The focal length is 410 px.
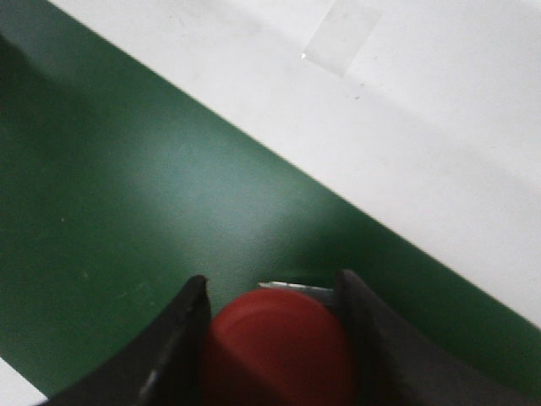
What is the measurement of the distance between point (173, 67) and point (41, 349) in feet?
0.565

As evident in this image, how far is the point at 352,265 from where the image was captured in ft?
0.575

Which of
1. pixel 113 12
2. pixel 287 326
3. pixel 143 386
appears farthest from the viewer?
pixel 113 12

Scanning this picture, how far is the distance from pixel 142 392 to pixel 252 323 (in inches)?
1.24

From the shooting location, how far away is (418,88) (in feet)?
0.819

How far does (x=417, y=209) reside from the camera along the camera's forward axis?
0.240 m

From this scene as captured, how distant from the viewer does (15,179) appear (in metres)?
0.193

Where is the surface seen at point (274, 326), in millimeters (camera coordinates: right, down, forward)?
(0, 29, 90)

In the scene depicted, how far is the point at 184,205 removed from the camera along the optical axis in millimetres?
185

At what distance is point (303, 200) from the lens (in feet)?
0.590

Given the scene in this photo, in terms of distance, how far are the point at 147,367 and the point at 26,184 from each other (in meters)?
0.155

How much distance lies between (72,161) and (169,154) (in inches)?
1.80

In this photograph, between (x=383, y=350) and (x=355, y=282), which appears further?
(x=355, y=282)

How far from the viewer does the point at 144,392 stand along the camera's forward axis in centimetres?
6.5

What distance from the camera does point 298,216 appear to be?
0.179 m

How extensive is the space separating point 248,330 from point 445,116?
204mm

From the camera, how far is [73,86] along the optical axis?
195 millimetres

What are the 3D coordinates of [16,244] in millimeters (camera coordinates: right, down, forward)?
(-117, 22, 190)

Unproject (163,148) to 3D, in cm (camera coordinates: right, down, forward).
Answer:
(-5.0, -2.1, 18.8)

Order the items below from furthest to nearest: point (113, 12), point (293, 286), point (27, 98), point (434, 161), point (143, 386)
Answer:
1. point (113, 12)
2. point (434, 161)
3. point (27, 98)
4. point (293, 286)
5. point (143, 386)

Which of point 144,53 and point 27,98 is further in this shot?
point 144,53

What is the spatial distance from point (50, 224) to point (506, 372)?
20.3 cm

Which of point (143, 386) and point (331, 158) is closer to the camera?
point (143, 386)
